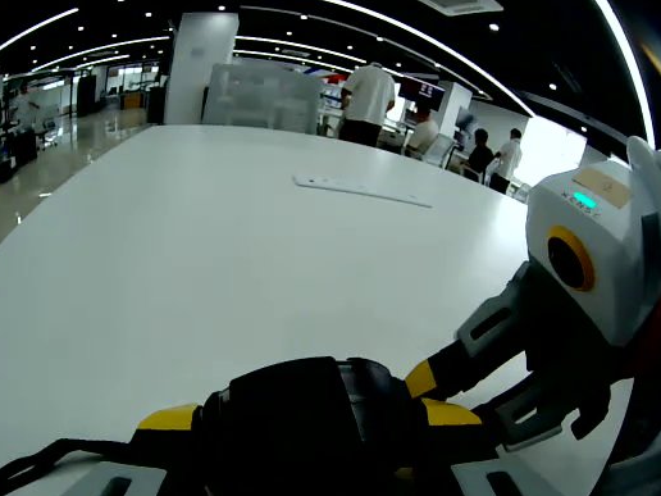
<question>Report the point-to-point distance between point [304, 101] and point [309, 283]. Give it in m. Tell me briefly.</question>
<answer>It comes to 1.147 m.</answer>
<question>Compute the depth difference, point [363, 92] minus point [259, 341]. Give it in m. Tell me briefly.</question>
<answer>Estimated 2.149 m.</answer>
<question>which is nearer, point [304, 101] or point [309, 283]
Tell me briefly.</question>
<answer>Pretty sure it's point [309, 283].</answer>
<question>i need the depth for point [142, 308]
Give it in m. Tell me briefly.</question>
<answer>I'd estimate 0.169 m.</answer>
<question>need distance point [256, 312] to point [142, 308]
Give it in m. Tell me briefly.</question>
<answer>They're about 0.093 m apart.</answer>
